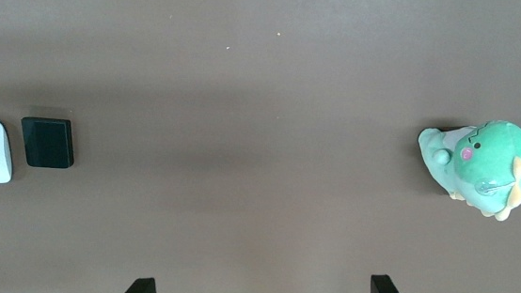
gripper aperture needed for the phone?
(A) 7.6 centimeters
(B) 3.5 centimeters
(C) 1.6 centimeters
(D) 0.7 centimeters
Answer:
A
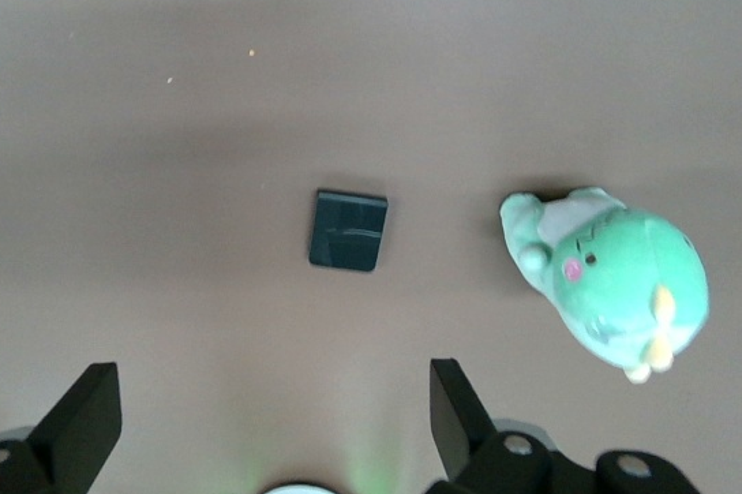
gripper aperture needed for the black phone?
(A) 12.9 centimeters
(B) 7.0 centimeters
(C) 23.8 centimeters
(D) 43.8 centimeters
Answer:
B
